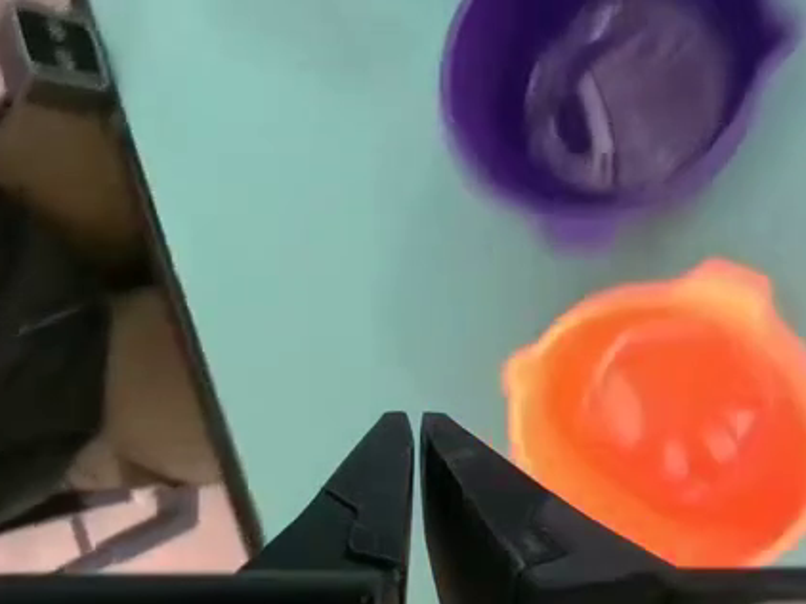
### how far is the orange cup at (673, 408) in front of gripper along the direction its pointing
86 mm

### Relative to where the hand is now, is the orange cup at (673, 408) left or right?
Right

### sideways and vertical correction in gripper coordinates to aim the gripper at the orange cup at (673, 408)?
91 mm to the right and 36 mm down

